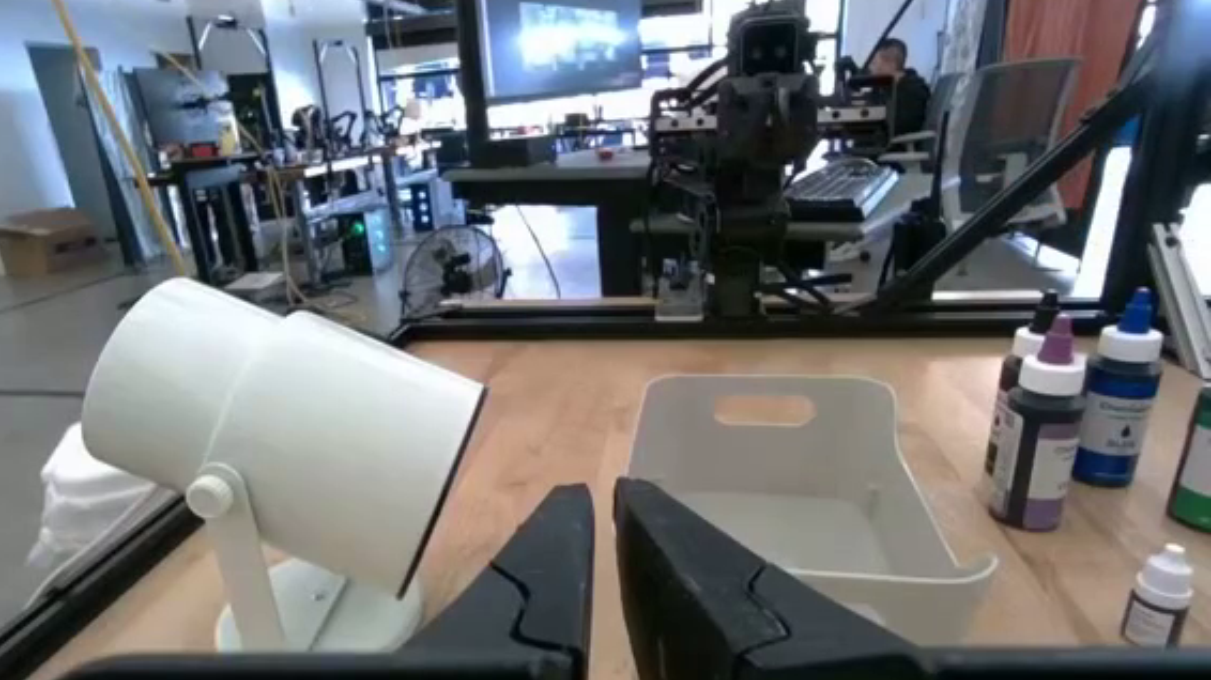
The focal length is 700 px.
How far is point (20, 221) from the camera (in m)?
5.246
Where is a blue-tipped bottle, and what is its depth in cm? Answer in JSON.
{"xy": [1122, 366], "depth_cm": 39.6}
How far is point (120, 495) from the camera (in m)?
1.102
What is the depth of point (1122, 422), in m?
0.405
